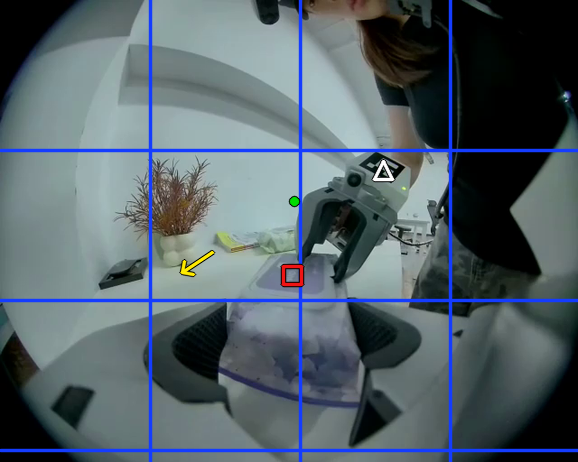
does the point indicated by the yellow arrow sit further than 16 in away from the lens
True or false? False
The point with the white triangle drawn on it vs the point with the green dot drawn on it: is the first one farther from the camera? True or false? False
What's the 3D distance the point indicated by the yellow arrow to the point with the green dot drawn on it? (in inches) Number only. 28.6
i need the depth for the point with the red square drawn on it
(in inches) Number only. 4.6
